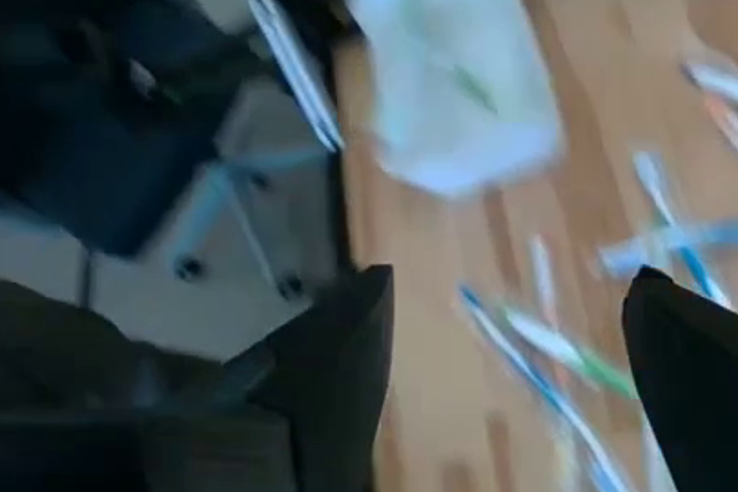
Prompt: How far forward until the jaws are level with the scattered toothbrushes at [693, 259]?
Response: 0.262m.

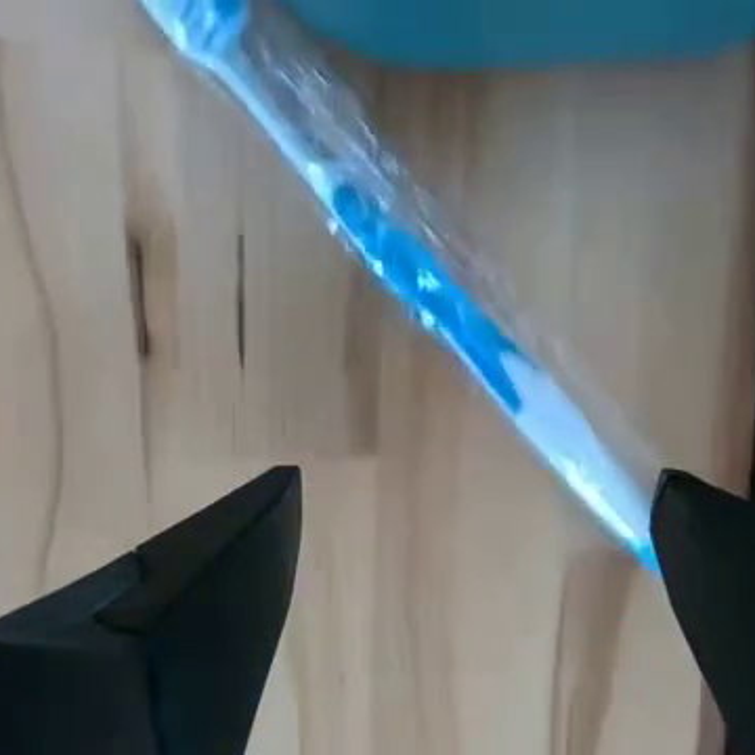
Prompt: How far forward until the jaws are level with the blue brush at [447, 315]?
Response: 0.054m.

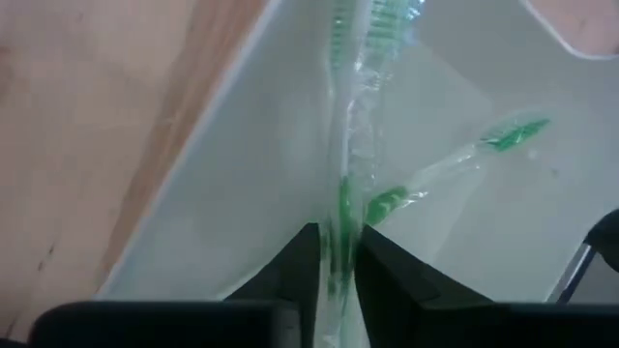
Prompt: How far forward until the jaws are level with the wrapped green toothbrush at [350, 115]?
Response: 0.049m.

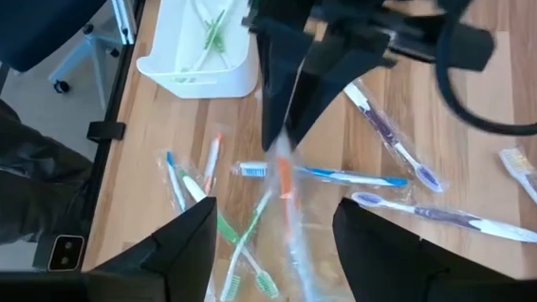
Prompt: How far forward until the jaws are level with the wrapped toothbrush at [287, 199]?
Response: 0.042m.

